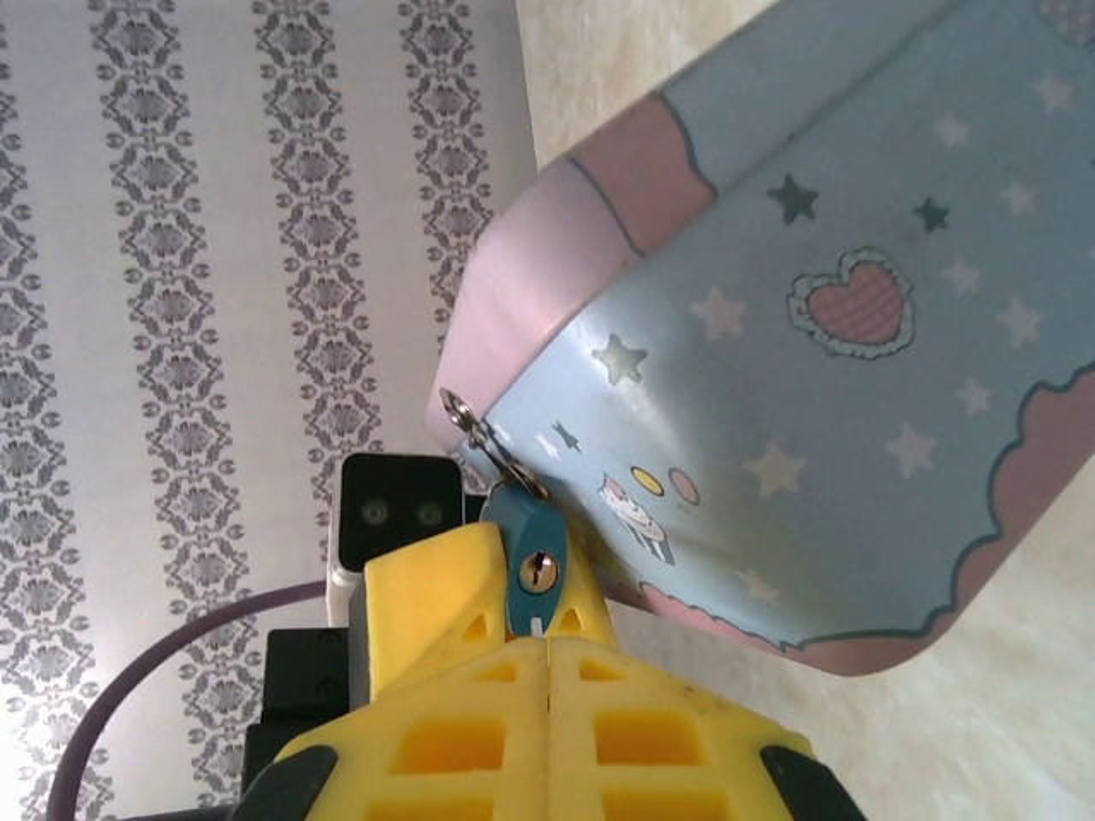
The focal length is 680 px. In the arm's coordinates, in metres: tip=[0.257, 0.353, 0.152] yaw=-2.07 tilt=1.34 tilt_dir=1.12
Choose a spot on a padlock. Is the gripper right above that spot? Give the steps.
Padlock: at (527, 544)
Where the gripper would land: right of the image
Offset right in the image ~ -0.038 m
Offset up in the image ~ -0.008 m
Image right, in the arm's axes = (cos(yaw), sin(yaw)) = (cos(-2.07), sin(-2.07)) = (-0.479, -0.878)
Image up, in the arm's axes = (-sin(yaw), cos(yaw)) = (0.878, -0.479)
Move = offset right * image right + offset up * image up = -0.038 * (-0.479, -0.878) + (-0.008) * (0.878, -0.479) = (0.011, 0.037) m
Target = tip + move = (0.257, 0.353) + (0.011, 0.037) = (0.268, 0.390) m
Distance to move = sqrt(0.011**2 + 0.037**2) = 0.039 m
Lined up (within 0.02 m)? 0.039 >= 0.02, so no
